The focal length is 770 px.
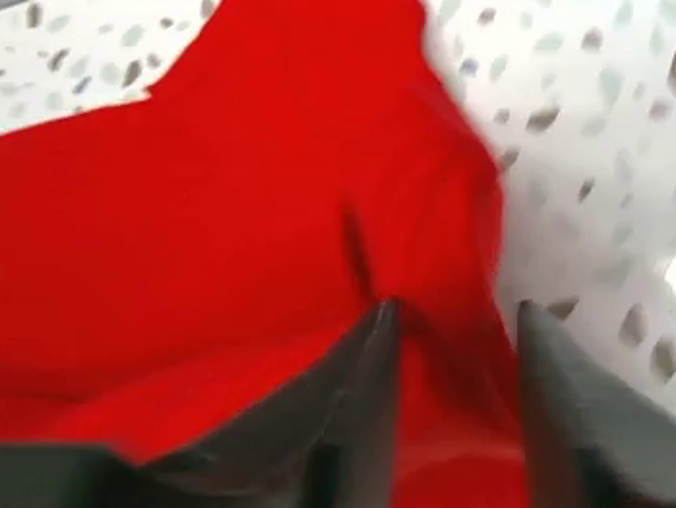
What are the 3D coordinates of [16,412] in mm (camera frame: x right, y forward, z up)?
(-211, 548, -104)

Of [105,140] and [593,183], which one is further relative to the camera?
[105,140]

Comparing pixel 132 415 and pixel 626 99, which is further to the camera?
pixel 132 415

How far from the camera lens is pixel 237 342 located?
49.7 cm

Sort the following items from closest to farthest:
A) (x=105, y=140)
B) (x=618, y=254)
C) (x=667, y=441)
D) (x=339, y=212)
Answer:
(x=667, y=441) → (x=618, y=254) → (x=339, y=212) → (x=105, y=140)

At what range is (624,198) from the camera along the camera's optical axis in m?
0.389

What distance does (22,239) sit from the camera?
595 millimetres

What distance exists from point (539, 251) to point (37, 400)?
360 mm

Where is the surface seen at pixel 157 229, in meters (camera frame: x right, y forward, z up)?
(-0.118, 0.536, 0.017)

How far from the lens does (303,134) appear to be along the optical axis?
0.487 meters

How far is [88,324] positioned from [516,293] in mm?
304

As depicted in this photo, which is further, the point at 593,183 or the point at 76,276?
the point at 76,276

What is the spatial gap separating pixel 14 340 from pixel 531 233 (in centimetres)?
38.5

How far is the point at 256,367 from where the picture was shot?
1.513 ft

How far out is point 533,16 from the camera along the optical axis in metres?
0.422

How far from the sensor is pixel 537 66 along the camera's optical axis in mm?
418

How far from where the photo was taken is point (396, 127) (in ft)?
1.483

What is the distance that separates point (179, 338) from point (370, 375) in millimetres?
425

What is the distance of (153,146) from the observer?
0.545 meters

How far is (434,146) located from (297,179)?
0.315ft

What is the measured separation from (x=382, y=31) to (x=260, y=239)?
149 millimetres

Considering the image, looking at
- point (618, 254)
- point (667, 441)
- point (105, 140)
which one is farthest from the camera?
point (105, 140)

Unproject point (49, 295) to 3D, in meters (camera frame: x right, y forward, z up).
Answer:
(-0.201, 0.577, -0.029)
